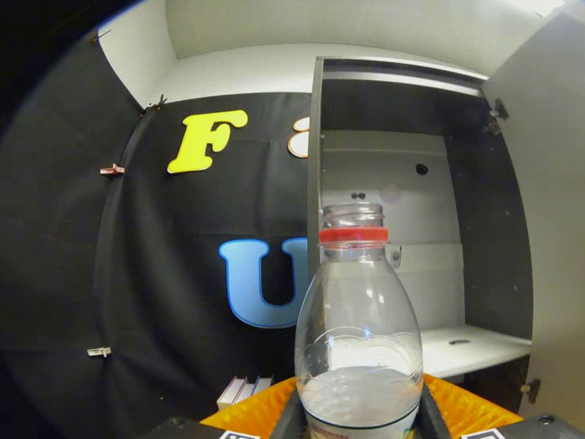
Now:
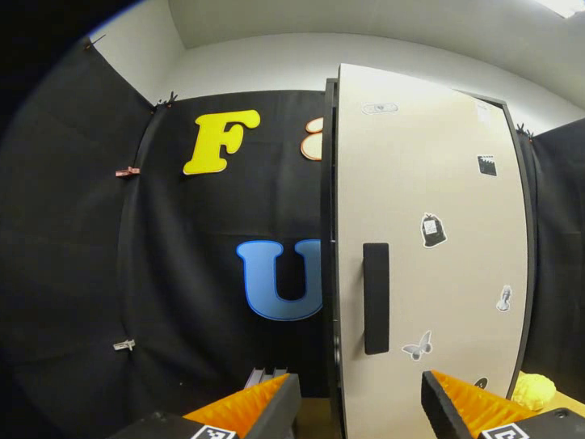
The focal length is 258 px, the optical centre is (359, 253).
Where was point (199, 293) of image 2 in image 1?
[178, 296]
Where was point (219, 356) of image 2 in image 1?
[198, 366]
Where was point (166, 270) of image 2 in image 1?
[145, 271]
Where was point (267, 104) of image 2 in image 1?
[255, 105]
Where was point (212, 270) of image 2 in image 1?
[192, 271]
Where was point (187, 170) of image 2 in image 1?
[171, 168]
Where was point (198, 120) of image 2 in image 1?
[186, 120]
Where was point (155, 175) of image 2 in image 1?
[140, 173]
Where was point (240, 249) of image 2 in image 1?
[223, 248]
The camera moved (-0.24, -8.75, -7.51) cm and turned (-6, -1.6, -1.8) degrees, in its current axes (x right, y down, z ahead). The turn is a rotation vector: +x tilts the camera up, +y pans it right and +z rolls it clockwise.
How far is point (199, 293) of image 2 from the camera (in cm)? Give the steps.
Match in image 1: (178, 296)
Lens distortion: too large to triangulate
Estimated depth ≈ 74.5 cm
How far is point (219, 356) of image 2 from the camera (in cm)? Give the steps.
Match in image 1: (198, 366)
Lens distortion: too large to triangulate
Estimated depth ≈ 74.9 cm
